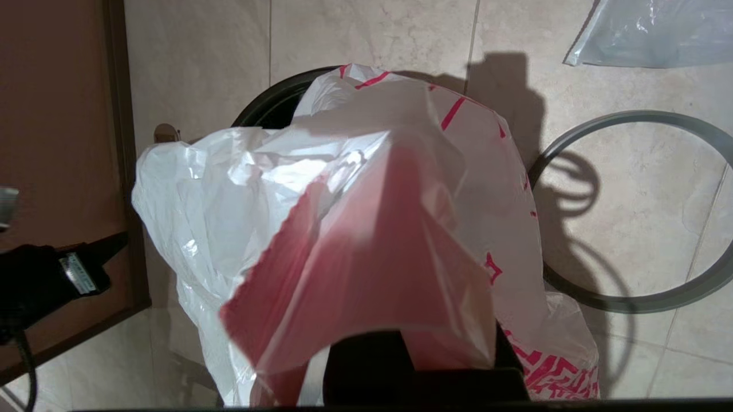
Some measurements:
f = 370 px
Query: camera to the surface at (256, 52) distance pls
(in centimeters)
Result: It's roughly 61.2 cm from the lens.
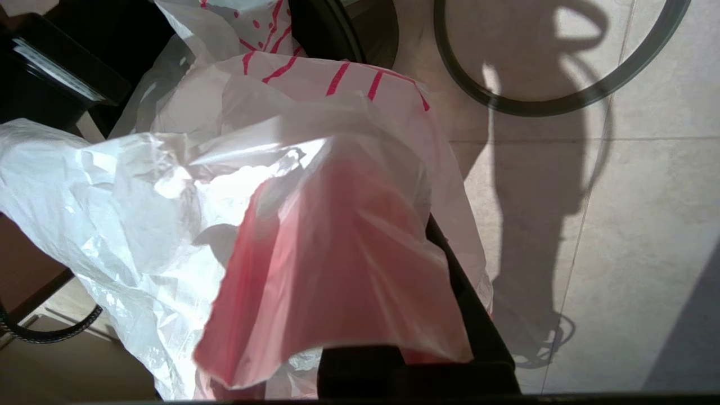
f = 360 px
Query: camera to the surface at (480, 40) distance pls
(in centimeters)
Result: It's roughly 45.4 cm from the lens.
